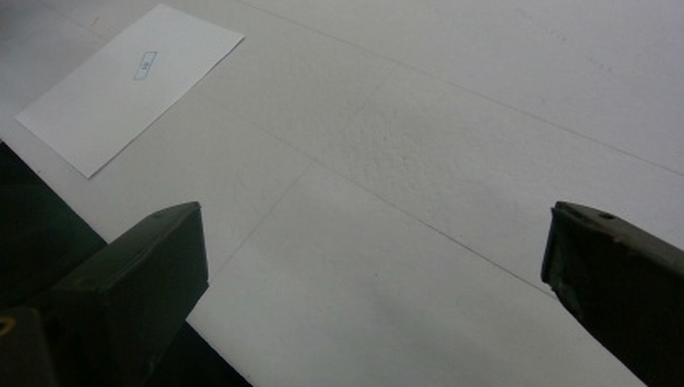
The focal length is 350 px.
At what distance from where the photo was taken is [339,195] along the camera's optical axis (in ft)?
0.641

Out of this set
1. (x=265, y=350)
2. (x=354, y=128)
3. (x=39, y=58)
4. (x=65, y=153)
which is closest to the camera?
(x=265, y=350)

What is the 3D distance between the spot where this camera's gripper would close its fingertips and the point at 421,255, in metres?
0.073

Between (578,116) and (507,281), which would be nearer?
(507,281)

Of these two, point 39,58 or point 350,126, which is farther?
point 39,58

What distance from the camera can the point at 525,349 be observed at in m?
0.149

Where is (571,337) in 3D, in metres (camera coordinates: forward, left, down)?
(0.149, -0.099, 0.062)

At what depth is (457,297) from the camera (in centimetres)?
16.2

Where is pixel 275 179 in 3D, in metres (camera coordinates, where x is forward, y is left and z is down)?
(0.205, 0.039, -0.008)

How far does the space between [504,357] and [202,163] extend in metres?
0.192

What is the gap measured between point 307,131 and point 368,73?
60 millimetres

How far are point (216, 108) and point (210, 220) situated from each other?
0.084 m

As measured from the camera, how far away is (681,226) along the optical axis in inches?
6.51

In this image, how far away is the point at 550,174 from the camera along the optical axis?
18.6cm

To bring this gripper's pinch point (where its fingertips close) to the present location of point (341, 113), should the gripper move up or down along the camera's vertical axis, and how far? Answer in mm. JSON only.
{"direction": "up", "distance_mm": 57}

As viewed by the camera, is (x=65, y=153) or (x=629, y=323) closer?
(x=629, y=323)

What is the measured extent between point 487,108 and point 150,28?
0.277 metres

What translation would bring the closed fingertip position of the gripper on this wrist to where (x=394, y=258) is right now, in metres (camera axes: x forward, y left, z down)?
(0.062, -0.018, 0.026)

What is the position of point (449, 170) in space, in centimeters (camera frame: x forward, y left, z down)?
(19.4, -6.0, -1.3)

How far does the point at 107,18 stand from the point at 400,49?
0.263 m

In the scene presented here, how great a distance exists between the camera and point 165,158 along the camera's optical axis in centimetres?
22.4

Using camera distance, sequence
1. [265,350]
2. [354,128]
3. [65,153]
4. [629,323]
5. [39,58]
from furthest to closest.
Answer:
[39,58] > [65,153] > [354,128] > [265,350] > [629,323]

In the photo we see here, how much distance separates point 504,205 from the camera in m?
0.181

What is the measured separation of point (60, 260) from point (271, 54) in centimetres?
18.7

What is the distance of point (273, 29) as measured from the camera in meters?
0.272

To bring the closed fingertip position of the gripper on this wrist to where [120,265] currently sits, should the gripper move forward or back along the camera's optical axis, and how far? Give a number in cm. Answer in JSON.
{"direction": "back", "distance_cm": 4.9}

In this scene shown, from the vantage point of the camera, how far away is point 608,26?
231mm
